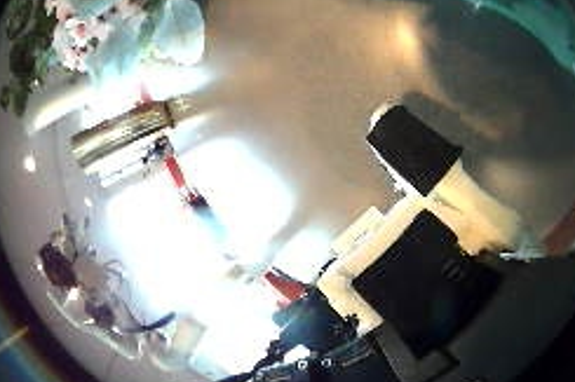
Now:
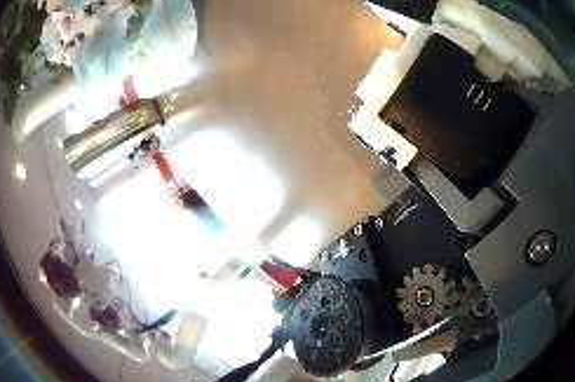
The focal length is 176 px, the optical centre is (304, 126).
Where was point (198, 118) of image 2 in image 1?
[209, 123]
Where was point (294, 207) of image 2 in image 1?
[300, 221]
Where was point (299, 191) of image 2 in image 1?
[307, 205]
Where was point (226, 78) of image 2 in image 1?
[234, 86]
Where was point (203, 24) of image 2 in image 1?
[210, 30]
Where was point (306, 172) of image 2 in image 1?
[311, 186]
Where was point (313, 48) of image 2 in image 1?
[320, 55]
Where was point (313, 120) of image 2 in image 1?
[319, 132]
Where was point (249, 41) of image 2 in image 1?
[257, 48]
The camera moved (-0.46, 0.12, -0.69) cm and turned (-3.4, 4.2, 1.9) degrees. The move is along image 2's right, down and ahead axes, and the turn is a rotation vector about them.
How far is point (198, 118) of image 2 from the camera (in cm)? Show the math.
Same point in image 1: (209, 123)
Lens distortion: too large to triangulate
Depth by eye: about 23.4 cm
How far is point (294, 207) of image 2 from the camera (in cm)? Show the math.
Same point in image 1: (300, 221)
Lens distortion: too large to triangulate
Depth by eye: about 19.1 cm
